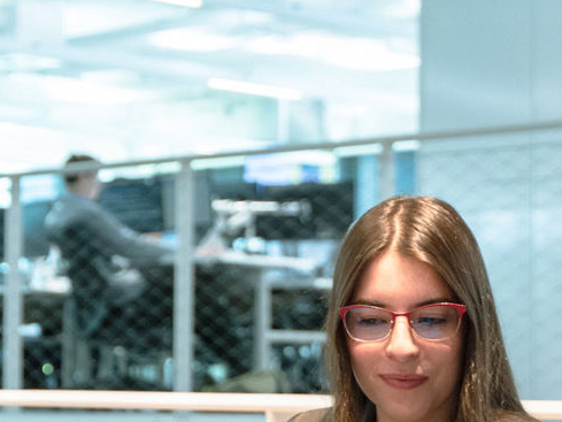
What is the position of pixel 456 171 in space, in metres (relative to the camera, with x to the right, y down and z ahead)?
(0.71, -0.16, 7.38)

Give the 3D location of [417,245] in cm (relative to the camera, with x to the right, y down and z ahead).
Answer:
(17, 4, 221)

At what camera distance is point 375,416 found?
7.56ft

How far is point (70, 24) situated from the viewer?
1367cm

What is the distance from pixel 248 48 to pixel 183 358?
8.23 meters

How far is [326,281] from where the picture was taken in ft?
21.2

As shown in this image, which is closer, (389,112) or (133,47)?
(133,47)

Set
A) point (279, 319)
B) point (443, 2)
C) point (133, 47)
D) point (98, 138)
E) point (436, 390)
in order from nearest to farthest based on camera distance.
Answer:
point (436, 390) < point (279, 319) < point (443, 2) < point (133, 47) < point (98, 138)

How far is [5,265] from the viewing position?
6.96 m

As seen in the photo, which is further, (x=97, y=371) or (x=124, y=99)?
(x=124, y=99)

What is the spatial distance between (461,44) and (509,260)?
3.56 ft

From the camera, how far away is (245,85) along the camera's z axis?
14498 millimetres

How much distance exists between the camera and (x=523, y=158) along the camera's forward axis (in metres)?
7.10

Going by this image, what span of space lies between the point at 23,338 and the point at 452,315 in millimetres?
4847

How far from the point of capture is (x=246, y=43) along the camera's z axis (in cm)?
1413

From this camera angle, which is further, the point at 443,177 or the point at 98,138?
the point at 98,138

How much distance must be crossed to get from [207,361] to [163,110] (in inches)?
416

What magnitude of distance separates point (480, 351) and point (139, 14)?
11.2 metres

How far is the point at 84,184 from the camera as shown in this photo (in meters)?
6.87

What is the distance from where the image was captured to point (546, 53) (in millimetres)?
7325

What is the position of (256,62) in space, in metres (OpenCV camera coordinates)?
(-0.21, -1.22, 14.70)

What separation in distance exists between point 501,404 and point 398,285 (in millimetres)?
199

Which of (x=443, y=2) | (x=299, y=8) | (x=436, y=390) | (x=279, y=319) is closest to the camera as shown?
(x=436, y=390)
